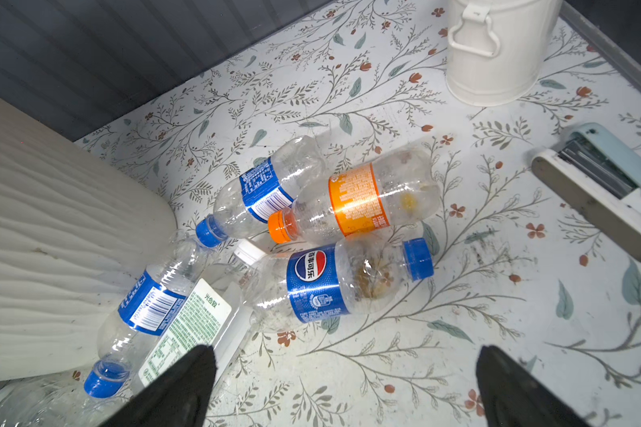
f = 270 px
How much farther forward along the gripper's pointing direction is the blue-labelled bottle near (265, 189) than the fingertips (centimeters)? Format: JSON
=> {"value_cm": 18.1}
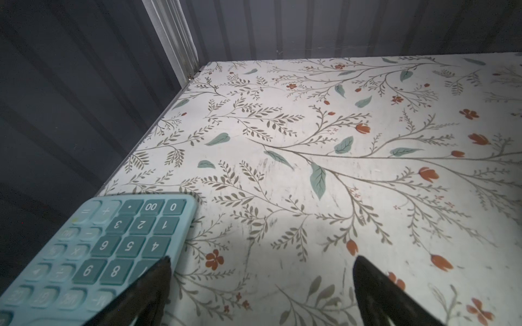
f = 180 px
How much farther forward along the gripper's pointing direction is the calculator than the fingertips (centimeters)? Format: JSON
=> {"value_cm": 5.1}
